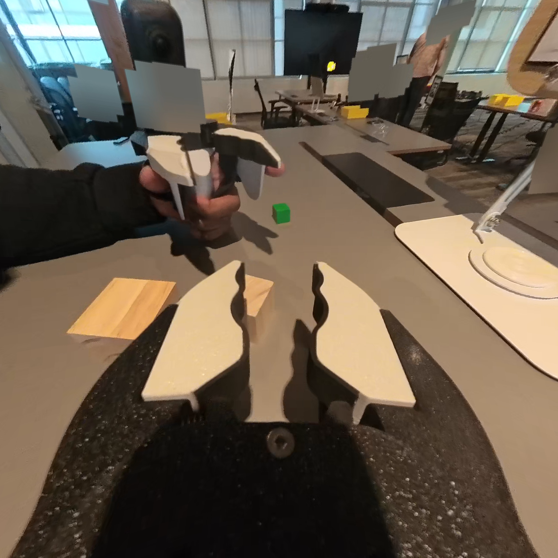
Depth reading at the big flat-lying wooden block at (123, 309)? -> Roughly 16.2cm
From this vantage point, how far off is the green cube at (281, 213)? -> Roughly 32.3cm
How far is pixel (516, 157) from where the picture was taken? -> Roughly 389.9cm
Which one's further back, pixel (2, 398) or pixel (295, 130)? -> Pixel (295, 130)
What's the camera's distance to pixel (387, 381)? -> Roughly 6.5cm
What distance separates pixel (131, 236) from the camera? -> Roughly 31.6cm
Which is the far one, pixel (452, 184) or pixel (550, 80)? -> Pixel (452, 184)
